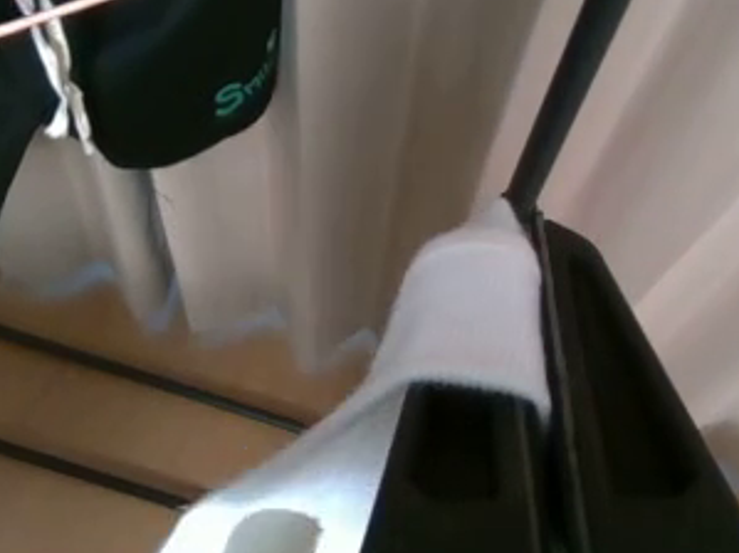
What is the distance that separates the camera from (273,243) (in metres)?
1.153

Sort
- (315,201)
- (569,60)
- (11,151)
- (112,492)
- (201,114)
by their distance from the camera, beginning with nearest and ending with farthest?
(569,60), (11,151), (201,114), (315,201), (112,492)

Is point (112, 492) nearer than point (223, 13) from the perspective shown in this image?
No

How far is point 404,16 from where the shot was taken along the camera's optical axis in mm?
752

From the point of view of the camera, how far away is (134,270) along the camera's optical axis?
1204 millimetres

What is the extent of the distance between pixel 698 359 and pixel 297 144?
579mm

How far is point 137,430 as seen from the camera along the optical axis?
1.286 meters

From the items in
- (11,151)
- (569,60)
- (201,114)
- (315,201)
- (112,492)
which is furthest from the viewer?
(112,492)

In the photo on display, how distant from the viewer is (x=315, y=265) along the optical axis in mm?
1054

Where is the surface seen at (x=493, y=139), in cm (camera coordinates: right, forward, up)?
(11.6, 73.9, 12.6)

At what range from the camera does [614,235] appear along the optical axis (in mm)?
864

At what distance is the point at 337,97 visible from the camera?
2.616 ft

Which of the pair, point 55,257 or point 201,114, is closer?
point 201,114

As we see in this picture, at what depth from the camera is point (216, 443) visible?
1.288 meters

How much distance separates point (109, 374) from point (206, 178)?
1.621ft

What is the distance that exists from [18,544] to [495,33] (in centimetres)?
98.5

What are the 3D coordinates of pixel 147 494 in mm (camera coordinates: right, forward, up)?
(-323, 1231, -324)

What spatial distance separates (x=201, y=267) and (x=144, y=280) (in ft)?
0.410

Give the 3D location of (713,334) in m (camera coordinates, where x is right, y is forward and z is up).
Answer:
(0.426, 0.959, -0.073)

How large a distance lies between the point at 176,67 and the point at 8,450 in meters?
0.819

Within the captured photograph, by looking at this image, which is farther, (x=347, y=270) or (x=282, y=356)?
(x=282, y=356)

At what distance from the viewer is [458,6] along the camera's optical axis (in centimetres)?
70.1

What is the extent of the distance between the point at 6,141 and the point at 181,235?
49.0 cm
